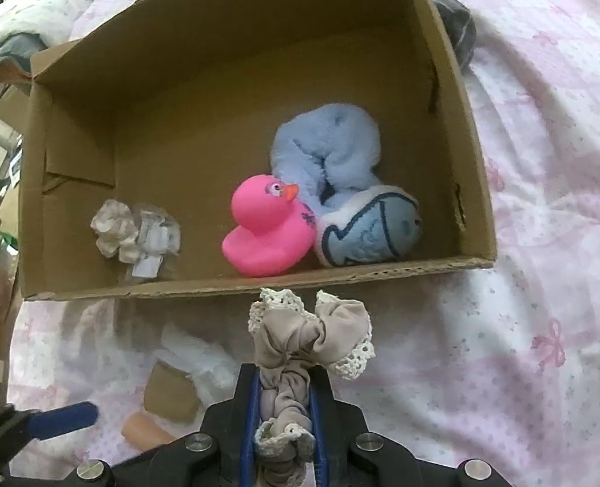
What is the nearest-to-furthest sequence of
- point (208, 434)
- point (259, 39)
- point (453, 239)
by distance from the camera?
point (208, 434)
point (453, 239)
point (259, 39)

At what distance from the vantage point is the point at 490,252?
0.113 meters

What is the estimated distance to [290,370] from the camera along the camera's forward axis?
10.4 centimetres

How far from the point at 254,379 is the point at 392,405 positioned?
99 mm

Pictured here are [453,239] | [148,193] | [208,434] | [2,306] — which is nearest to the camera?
[208,434]

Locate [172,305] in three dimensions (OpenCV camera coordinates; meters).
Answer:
(-0.092, 0.044, 0.240)

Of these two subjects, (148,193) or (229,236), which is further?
(148,193)

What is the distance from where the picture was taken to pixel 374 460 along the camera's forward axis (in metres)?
0.065

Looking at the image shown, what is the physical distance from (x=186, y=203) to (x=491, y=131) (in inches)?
9.41

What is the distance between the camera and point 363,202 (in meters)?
0.183

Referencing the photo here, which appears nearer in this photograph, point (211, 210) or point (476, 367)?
point (476, 367)

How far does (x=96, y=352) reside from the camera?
0.803 feet

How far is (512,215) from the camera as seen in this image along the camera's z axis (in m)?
0.198

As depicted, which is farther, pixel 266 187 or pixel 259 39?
pixel 259 39

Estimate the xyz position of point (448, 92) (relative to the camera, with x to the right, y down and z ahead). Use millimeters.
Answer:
(64, -67, 134)

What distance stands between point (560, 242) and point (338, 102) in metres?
0.170

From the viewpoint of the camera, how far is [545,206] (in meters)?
0.197

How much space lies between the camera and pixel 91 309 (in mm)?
268

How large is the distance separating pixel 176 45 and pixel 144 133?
0.310 feet

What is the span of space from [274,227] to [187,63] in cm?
18.5

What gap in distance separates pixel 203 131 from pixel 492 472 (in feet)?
0.915

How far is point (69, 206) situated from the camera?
24.5cm

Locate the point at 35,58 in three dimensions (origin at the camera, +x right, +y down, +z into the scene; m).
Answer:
(-0.222, -0.171, 0.208)
